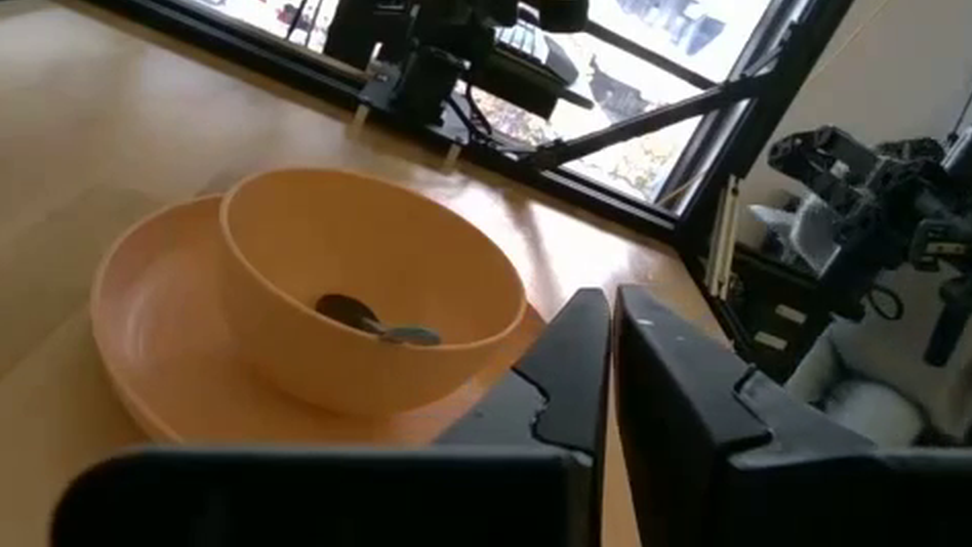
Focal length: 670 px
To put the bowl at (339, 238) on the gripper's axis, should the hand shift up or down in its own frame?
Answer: Down.
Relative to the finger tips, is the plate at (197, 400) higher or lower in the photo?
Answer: Lower.
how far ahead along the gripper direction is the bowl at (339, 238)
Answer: Approx. 25.2 cm.
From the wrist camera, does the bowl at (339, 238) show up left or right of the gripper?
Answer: left
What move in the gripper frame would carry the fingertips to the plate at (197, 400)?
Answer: 15.6 cm to the left, then 11.7 cm down, then 13.5 cm forward.
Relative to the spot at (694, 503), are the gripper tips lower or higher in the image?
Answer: Higher.
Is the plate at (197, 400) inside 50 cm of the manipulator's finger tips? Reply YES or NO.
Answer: YES
